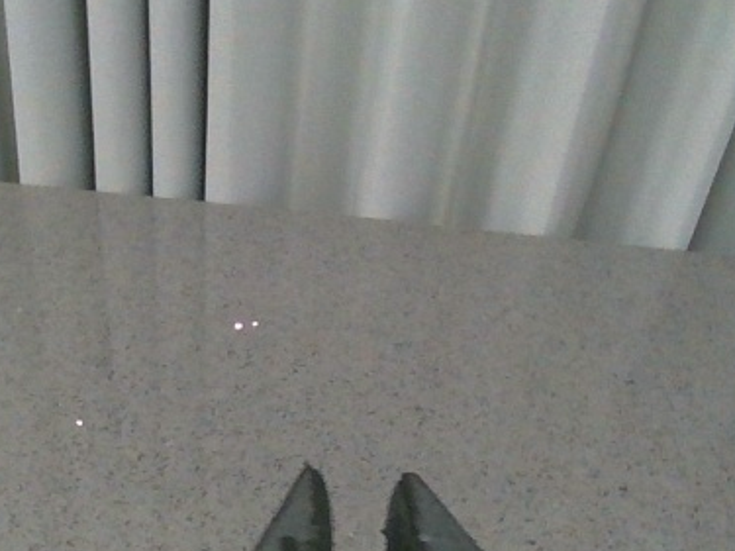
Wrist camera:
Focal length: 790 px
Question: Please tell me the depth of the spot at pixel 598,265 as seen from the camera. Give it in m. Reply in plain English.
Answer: 0.660 m.

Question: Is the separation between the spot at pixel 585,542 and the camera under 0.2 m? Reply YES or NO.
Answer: NO

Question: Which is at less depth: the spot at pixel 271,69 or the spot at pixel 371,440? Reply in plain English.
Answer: The spot at pixel 371,440 is nearer.

